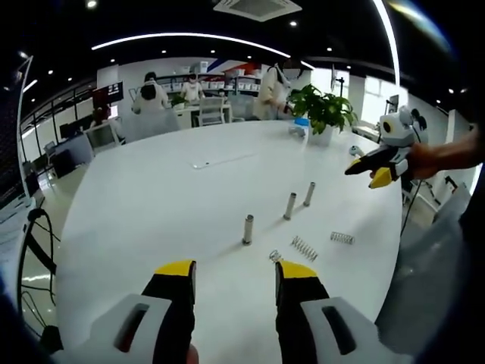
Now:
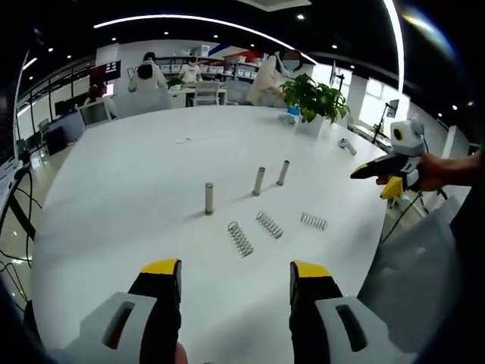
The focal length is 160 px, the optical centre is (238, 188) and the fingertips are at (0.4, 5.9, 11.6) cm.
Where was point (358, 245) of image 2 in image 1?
[379, 253]
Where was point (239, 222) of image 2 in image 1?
[278, 249]
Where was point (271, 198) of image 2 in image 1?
[302, 220]
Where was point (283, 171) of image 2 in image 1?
[309, 192]
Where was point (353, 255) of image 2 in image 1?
[377, 264]
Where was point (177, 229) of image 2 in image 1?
[218, 262]
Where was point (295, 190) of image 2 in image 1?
[321, 210]
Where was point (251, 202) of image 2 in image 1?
[284, 227]
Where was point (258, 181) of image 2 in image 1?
[289, 207]
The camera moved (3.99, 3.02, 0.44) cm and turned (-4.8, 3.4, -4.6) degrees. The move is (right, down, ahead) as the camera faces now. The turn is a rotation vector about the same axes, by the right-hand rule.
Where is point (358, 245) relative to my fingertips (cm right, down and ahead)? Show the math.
Same point in image 1: (379, 253)
Lens distortion: too large to triangulate
Estimated depth ≈ 23.1 cm
Right of the camera ≈ 23.1 cm
Down from the camera ≈ 10.9 cm
Offset = (right, down, depth) − fingertips = (23.1, 10.9, 23.1) − (0.4, 5.9, 11.6) = (22.7, 5.0, 11.5) cm
Between the fingers? no
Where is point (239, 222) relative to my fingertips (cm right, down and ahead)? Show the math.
Same point in image 1: (278, 249)
Lens distortion: small
With the camera's turn undone = (278, 249) rotated by (4.8, -3.4, 4.6) degrees = (263, 236)
Shift in x = 263 − 239 = 24 px
Pixels from centre = 263 − 238 = 25 px
Depth = (focal length × move right − pixels from centre × move ahead) / shift = (160 × 3.99 − 25 × 0.44) / 24 = (638.4 − 11) / 24 = 627.4 / 24 = 26.1 cm
Right of the camera = (x − centre x) × depth / focal length = (239 − 238) × 26.1 / 160 = 0.2 cm
Down from the camera = (y − centre y) × depth / focal length = (222 − 188) × 26.1 / 160 = 5.5 cm
Offset = (right, down, depth) − fingertips = (0.2, 5.5, 26.1) − (0.4, 5.9, 11.6) = (-0.2, -0.4, 14.5) cm
Between the fingers? no
